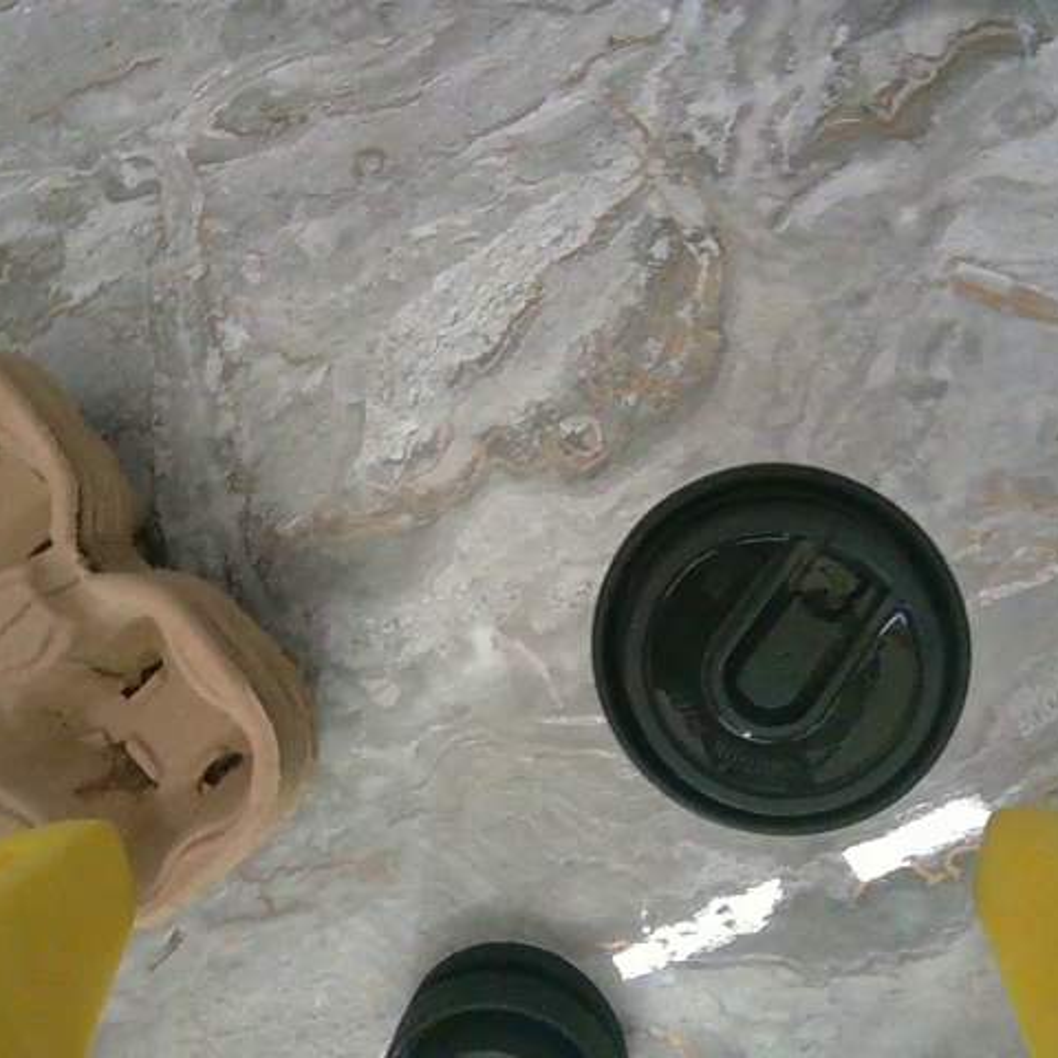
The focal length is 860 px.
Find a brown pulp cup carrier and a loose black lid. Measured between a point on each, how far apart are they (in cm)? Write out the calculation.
Brown pulp cup carrier: at (58, 631), depth ≈ 28.6 cm
Loose black lid: at (505, 1008), depth ≈ 29.9 cm
Difference across the image ≈ 20.0 cm
Depth difference = 29.9 - 28.6 = 1.3 cm
Straight-line distance = sqrt(difference across the image^2 + depth difference^2) = sqrt(20.0^2 + 1.3^2) = 20.0 cm
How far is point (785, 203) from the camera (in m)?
0.310
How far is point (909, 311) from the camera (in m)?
0.303
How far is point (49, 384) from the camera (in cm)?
30.9
